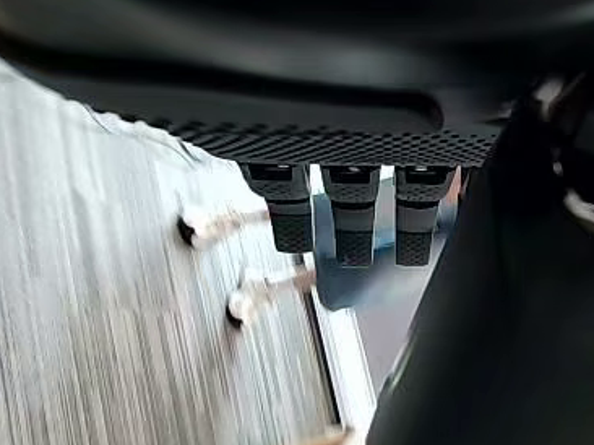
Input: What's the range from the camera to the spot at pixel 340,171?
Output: It's about 15.0 cm away.
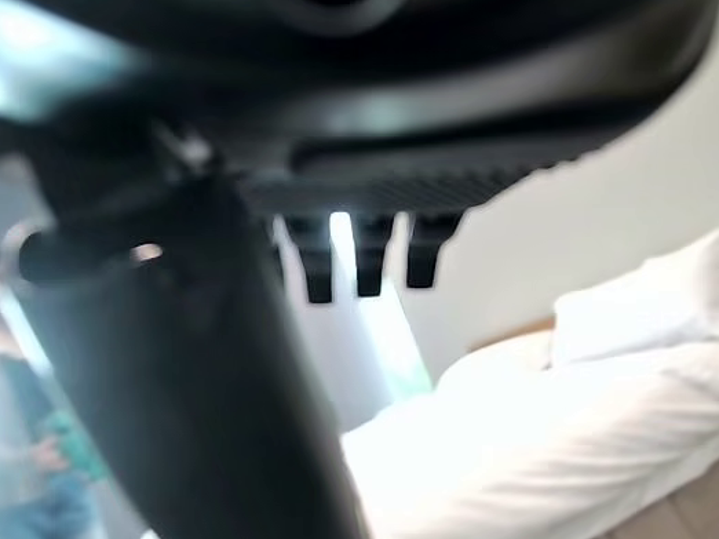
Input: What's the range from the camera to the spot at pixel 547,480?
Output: It's about 65.1 cm away.
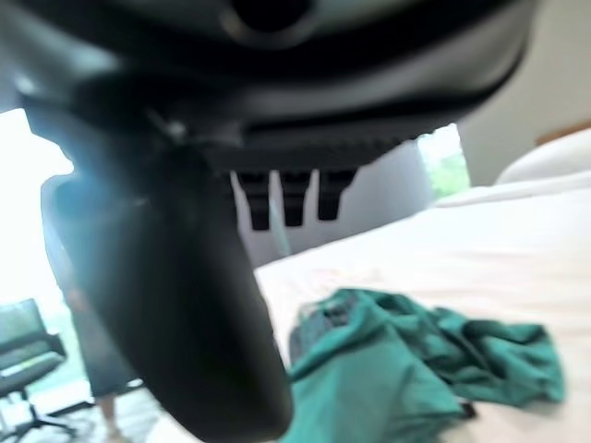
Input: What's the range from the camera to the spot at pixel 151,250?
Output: It's about 6.0 cm away.
